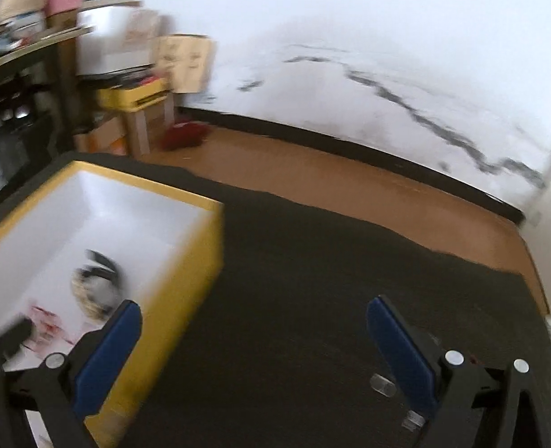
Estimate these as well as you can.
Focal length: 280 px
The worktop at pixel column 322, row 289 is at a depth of 0.36 m.
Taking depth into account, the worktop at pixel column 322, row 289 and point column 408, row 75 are 1.34 m apart.
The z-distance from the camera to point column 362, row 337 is 0.31 m.
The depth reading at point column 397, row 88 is 1.24 m.
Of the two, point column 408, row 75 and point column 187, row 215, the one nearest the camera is point column 187, row 215.
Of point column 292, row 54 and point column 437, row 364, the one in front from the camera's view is point column 437, row 364.
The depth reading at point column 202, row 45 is 1.27 m.
